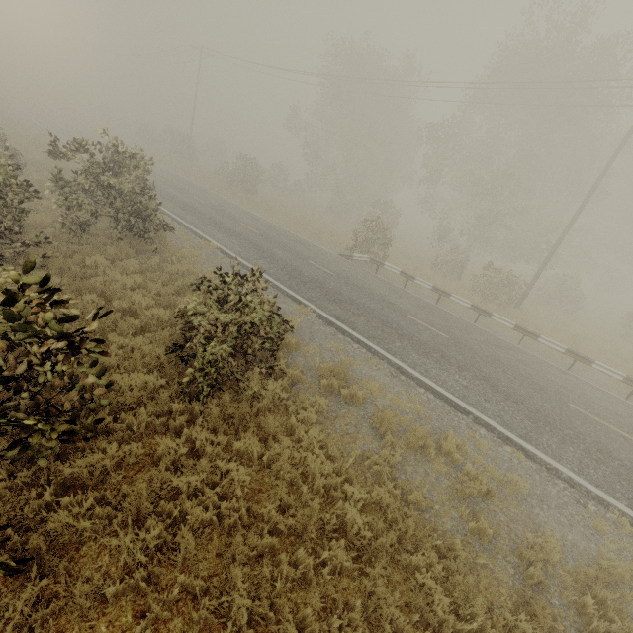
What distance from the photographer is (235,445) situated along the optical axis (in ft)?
18.0

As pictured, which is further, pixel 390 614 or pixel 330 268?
pixel 330 268

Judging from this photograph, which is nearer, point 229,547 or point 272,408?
point 229,547

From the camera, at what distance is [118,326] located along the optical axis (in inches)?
293

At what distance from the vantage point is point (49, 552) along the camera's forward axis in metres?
3.58

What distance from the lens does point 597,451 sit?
812 centimetres

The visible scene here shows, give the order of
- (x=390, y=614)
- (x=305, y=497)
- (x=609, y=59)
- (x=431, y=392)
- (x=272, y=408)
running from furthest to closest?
(x=609, y=59), (x=431, y=392), (x=272, y=408), (x=305, y=497), (x=390, y=614)

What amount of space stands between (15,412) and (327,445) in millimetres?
4815

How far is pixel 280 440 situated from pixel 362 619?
2.76 m

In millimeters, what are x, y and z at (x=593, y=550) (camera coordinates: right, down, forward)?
(5020, 4232, 5727)

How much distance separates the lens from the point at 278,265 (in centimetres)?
1416

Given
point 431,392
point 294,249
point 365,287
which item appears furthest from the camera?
point 294,249

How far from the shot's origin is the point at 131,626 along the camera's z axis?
343 cm

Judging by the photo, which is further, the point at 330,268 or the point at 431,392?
the point at 330,268

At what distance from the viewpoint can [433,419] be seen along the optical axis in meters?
7.80

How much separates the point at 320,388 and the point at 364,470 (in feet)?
7.03

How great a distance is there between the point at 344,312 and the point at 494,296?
12.0m

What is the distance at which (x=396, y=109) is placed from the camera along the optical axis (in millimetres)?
32250

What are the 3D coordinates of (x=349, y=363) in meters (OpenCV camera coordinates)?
(0.94, 1.34, 9.02)

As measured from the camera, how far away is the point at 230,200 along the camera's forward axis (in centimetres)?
2631

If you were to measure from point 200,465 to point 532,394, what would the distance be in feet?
32.5

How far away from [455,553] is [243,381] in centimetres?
478

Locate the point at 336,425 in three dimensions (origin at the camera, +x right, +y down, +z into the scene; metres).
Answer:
(0.43, 2.34, 6.77)
